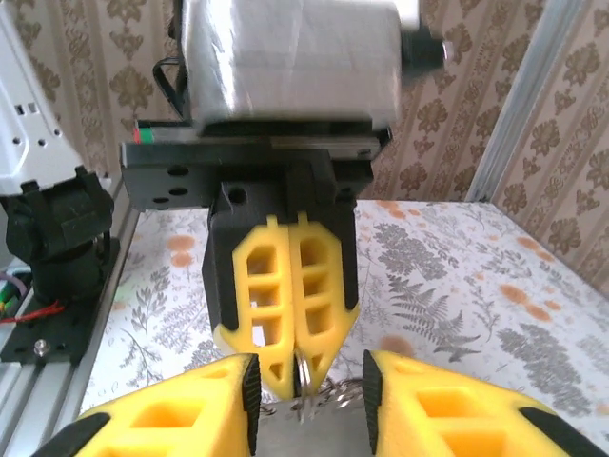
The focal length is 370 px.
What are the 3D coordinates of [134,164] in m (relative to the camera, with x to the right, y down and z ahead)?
(-0.052, -0.019, 0.112)

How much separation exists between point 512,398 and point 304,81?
0.07 metres

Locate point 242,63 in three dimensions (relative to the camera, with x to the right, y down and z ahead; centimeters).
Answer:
(-1.2, -2.9, 6.6)

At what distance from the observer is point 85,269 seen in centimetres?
40.1

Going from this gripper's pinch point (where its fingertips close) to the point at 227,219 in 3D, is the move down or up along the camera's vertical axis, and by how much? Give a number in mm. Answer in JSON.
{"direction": "up", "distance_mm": 38}

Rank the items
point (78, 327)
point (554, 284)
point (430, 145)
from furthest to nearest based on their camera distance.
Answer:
point (430, 145) > point (554, 284) > point (78, 327)

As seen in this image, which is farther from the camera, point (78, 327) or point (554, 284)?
point (554, 284)

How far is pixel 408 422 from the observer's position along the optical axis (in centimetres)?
6.2

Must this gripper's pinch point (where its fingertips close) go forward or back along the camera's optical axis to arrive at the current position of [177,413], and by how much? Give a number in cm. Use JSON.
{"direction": "back", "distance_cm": 2.2}

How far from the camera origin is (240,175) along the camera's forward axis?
0.13 m

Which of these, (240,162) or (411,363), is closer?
(411,363)

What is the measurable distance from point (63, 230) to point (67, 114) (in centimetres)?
37.2

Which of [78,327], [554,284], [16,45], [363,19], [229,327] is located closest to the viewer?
[363,19]

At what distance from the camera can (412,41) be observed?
0.08m

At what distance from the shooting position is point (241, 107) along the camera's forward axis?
0.07 m

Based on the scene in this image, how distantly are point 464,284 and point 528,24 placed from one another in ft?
1.70

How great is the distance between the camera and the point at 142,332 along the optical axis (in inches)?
15.77

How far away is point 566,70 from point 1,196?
87.6 cm

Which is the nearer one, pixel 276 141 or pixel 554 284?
pixel 276 141

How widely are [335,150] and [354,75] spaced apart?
74mm

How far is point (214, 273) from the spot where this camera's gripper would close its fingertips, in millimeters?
46

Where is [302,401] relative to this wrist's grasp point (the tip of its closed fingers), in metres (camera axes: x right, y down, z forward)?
(-0.003, 0.024, 0.034)

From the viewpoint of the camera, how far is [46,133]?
1.080 ft

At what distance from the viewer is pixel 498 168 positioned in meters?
0.83

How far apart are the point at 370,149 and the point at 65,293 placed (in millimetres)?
395

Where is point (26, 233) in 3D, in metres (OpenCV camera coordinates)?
(-0.255, 0.005, 0.333)

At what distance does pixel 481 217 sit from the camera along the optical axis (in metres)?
0.74
